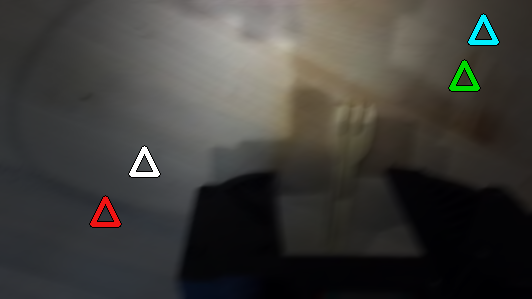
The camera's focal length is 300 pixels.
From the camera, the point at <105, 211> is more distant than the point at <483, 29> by 39 mm.
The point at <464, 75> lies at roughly 187 mm from the camera.
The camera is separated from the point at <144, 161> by 203 mm.
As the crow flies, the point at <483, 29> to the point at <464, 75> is 27 mm.
